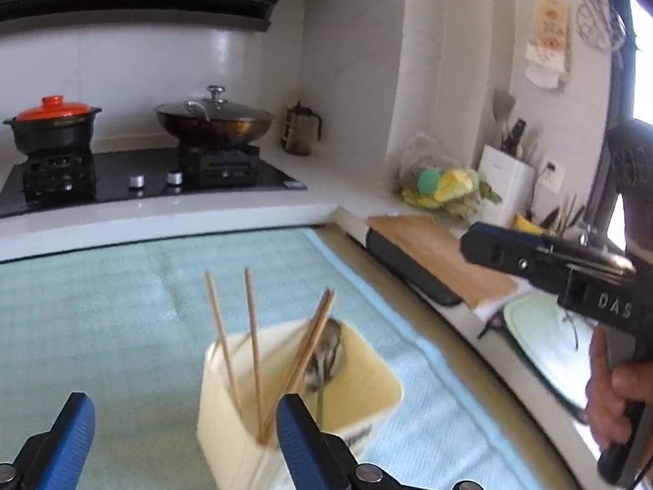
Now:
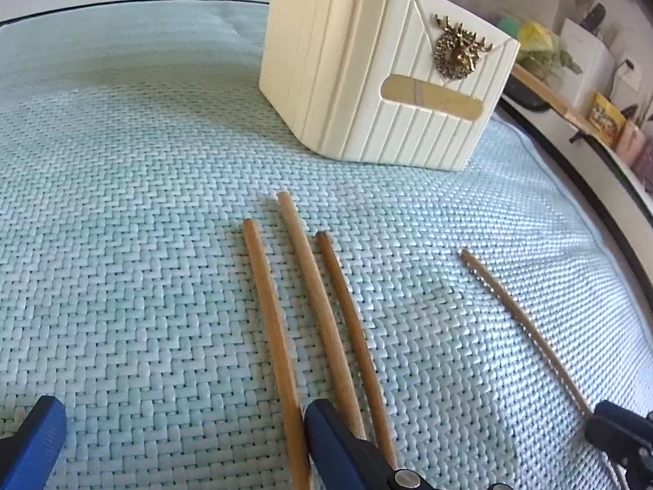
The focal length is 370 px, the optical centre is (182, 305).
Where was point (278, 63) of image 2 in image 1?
[209, 439]
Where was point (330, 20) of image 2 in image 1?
[242, 462]
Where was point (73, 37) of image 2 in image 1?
[38, 333]
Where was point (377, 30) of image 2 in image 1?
[273, 473]
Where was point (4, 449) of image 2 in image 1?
on the gripper
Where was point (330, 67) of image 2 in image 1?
[242, 483]
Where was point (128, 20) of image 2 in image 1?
[81, 298]
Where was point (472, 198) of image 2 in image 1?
out of view
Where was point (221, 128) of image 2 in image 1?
out of view
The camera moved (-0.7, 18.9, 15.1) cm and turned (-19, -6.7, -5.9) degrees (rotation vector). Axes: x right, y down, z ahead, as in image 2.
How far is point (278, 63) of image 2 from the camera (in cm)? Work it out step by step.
Match in image 1: (209, 439)
Lens distortion: too large to triangulate
Depth by eye ≈ 21.6 cm
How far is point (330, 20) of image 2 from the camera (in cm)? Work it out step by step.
Match in image 1: (242, 462)
Lens distortion: too large to triangulate
Depth by eye ≈ 14.2 cm
